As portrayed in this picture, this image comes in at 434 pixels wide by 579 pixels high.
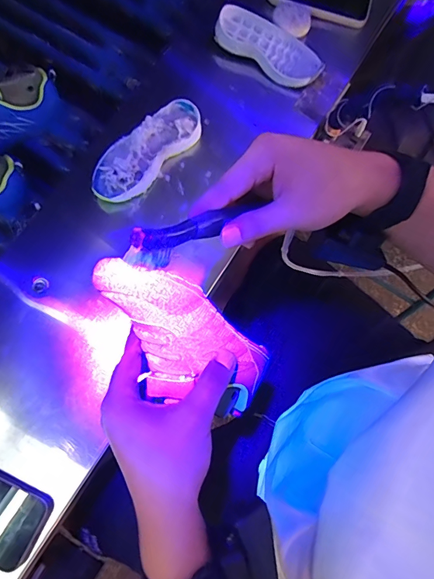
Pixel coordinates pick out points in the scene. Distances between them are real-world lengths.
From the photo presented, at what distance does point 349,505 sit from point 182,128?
47.3 centimetres

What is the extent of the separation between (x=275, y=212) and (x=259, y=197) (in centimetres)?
4.7

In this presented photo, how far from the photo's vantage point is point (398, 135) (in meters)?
0.765

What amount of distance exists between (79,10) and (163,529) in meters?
0.775

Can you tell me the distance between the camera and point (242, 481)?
48.7 cm

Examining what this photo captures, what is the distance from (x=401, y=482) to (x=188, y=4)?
2.502ft

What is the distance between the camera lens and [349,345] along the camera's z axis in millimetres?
664

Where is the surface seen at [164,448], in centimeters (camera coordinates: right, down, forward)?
(-3.6, 11.0, 25.7)

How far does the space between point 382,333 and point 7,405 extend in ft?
1.851

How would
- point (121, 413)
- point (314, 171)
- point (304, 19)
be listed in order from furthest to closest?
point (304, 19) → point (314, 171) → point (121, 413)

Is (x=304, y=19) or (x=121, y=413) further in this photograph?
(x=304, y=19)

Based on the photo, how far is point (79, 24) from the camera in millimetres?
664

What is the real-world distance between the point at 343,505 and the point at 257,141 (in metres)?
0.288

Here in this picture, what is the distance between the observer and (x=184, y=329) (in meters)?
0.285

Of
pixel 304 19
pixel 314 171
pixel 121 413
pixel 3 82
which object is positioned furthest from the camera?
pixel 304 19

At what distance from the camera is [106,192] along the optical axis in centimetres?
50.3

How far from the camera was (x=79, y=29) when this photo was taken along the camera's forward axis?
0.661 meters

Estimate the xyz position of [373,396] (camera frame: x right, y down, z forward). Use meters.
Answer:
(0.175, 0.122, 0.431)

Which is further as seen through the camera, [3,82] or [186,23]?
[186,23]

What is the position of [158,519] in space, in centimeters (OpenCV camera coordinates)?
(-4.0, 15.9, 25.3)

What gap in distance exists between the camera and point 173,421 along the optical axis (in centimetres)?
26.4

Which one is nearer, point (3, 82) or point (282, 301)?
point (3, 82)

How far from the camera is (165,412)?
0.881 ft
